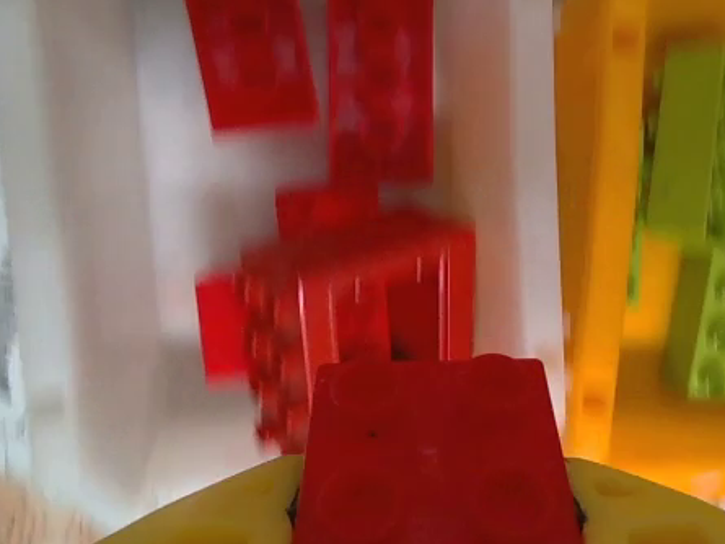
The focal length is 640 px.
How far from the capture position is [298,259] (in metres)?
0.17

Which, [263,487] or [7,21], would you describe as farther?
[7,21]

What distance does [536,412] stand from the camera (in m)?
0.08

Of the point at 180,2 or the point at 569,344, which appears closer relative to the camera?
the point at 569,344

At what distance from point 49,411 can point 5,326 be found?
0.08 meters

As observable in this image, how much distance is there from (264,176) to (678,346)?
161mm

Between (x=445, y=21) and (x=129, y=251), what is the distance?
12.0 cm

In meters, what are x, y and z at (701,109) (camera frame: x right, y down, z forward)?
(0.108, -0.052, 0.192)

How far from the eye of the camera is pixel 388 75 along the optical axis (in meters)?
0.19

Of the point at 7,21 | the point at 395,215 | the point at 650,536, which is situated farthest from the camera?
the point at 395,215

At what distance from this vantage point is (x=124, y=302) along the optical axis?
19.7 cm

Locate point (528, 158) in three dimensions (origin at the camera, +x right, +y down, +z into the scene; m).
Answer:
(0.039, -0.026, 0.145)

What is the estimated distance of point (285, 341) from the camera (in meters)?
0.16

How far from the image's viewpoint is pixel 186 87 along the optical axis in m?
0.21

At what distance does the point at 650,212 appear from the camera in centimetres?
20.0

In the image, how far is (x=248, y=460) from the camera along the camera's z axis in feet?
0.74

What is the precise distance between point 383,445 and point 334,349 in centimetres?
8.8

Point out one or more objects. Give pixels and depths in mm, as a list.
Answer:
- white bin [531,114]: 144 mm
- red brick [434,497]: 69 mm
